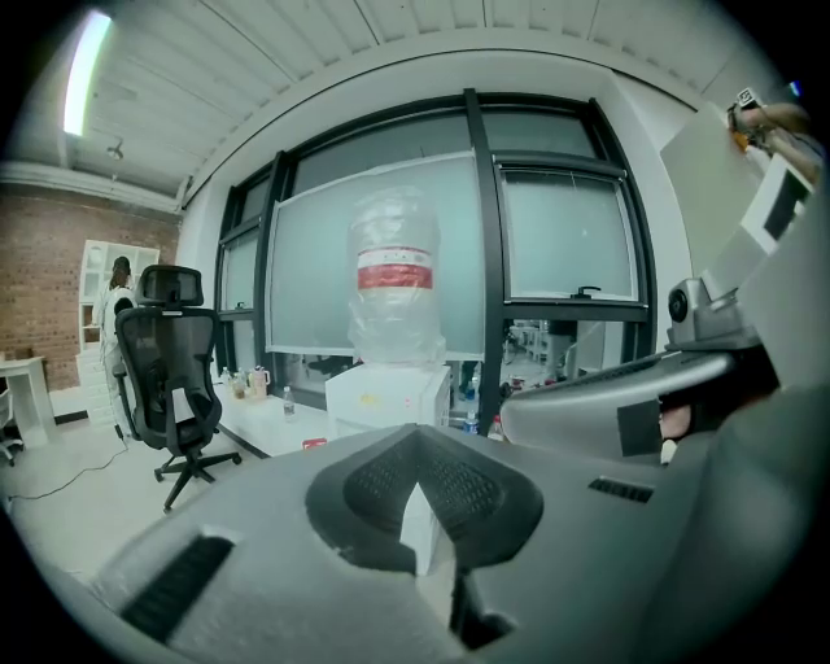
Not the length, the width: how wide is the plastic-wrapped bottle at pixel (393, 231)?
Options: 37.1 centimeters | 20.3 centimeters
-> 20.3 centimeters
